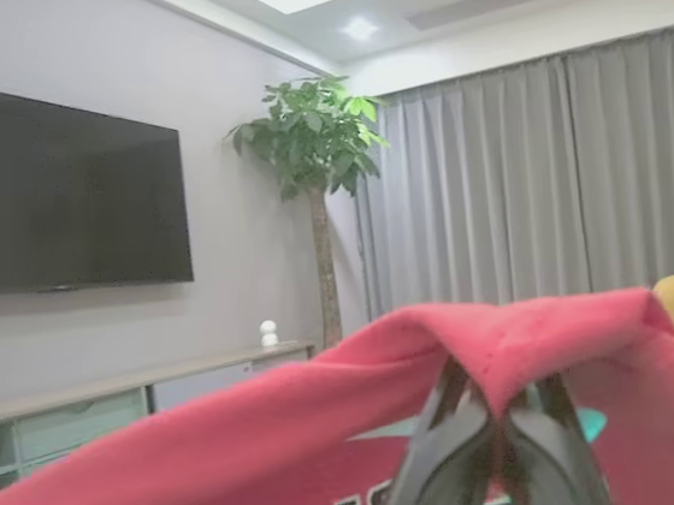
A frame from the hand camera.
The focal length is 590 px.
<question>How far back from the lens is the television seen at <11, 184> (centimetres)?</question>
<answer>244.9 centimetres.</answer>
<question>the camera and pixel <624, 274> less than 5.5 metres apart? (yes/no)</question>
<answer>Yes.</answer>
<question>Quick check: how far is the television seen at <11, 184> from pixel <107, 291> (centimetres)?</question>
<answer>55.1 centimetres.</answer>
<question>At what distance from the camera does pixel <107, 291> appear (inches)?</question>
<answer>109.0 inches.</answer>
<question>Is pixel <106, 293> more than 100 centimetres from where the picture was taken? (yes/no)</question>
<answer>Yes.</answer>
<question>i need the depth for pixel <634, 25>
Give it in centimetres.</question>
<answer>320.2 centimetres.</answer>
